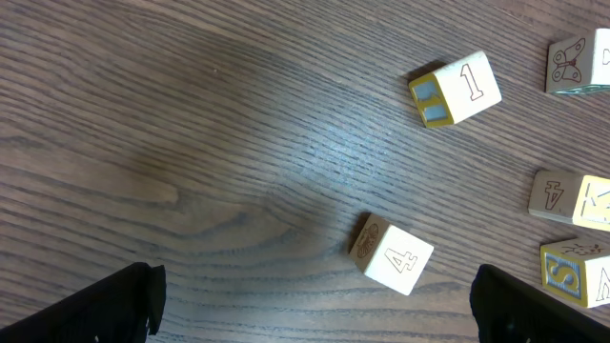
Approach-axis distance from fingertips to the pale block at (391, 253), please. Answer in inches. Leave out the unit. -> 2.2
Where does the pale block at (391, 253) sit laterally compared with the fingertips, in inches? -> right 1.8
